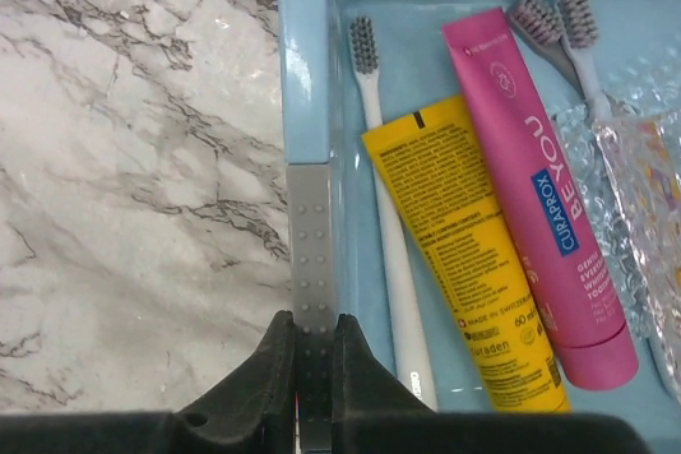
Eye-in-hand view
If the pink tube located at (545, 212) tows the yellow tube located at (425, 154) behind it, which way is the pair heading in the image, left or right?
right
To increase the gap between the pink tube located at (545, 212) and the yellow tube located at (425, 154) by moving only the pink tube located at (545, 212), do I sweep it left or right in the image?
right
